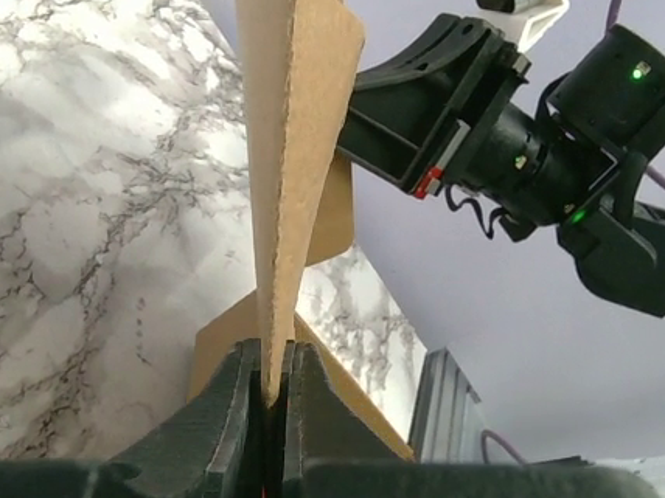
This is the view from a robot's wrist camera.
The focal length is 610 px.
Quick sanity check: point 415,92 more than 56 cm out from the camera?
Nope

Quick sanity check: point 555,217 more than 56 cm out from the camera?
Nope

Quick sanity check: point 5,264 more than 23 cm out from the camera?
Yep

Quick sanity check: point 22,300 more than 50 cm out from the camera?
Nope

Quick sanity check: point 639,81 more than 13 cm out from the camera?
Yep

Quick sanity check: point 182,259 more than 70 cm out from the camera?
Nope

